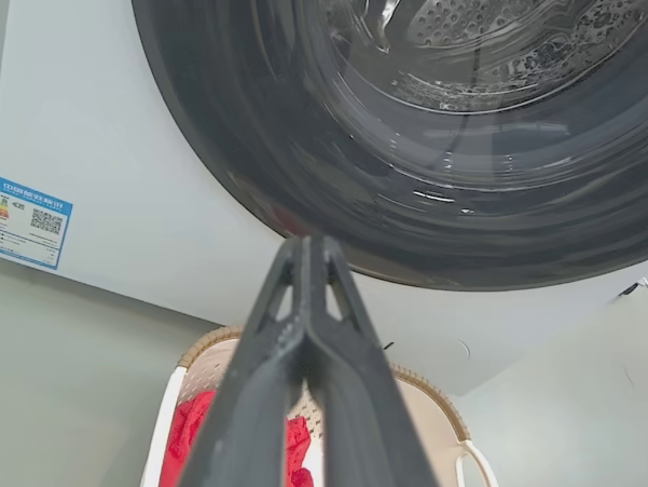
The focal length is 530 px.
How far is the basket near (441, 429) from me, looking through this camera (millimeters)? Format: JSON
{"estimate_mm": 526}

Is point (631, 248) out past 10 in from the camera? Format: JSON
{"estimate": true}

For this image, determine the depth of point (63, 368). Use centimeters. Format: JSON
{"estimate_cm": 51.9}

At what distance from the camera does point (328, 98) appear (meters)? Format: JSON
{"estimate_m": 0.393}

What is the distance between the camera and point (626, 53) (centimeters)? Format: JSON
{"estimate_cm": 39.1}

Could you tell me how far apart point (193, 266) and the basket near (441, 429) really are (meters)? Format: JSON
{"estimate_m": 0.294}

